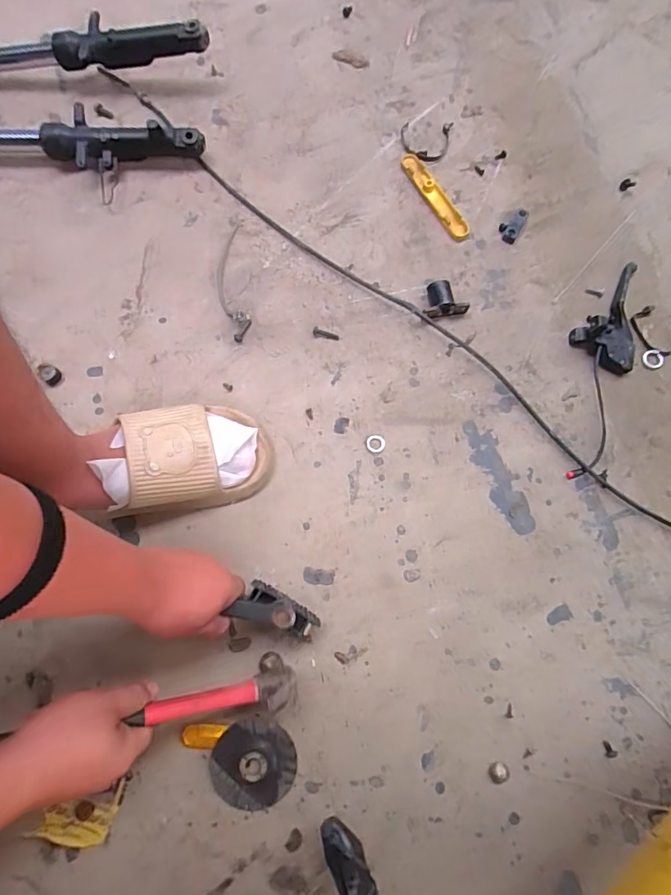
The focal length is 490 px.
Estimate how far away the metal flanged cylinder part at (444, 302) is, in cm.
63.9
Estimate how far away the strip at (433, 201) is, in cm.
68.7
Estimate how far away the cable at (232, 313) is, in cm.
64.7
